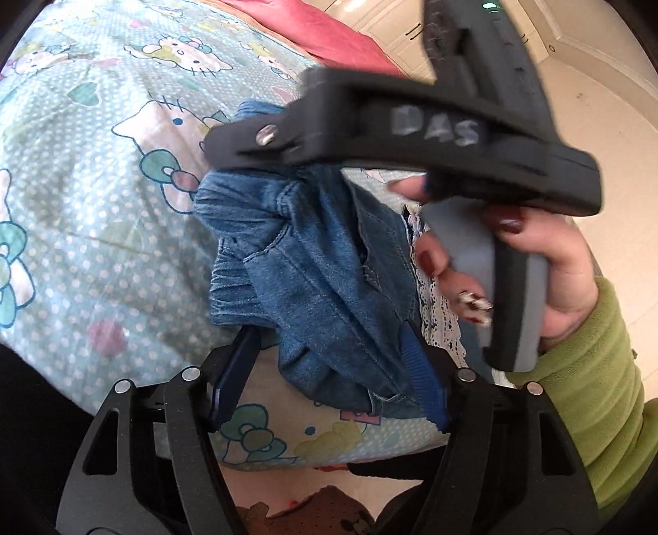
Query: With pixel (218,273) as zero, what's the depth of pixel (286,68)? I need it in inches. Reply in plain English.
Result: 8.7 inches more distance.
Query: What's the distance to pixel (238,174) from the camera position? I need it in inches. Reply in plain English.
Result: The depth is 3.4 inches.
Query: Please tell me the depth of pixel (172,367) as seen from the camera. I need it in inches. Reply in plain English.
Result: Estimated at 3.1 inches.
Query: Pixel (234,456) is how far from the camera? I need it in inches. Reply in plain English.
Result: It's 3.3 inches away.
